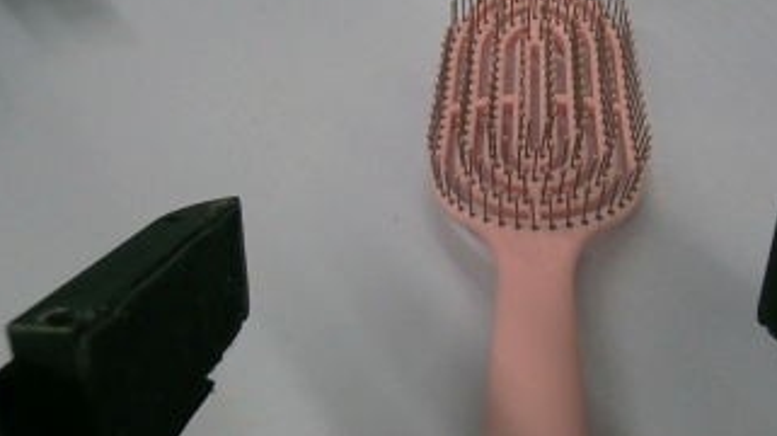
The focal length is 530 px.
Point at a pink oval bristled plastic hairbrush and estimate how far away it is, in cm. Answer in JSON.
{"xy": [540, 129], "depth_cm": 18.1}
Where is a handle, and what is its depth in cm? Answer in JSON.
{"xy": [538, 429], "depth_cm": 11.9}
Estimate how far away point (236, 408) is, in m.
0.149
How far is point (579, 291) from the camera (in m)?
0.158
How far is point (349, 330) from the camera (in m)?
0.159
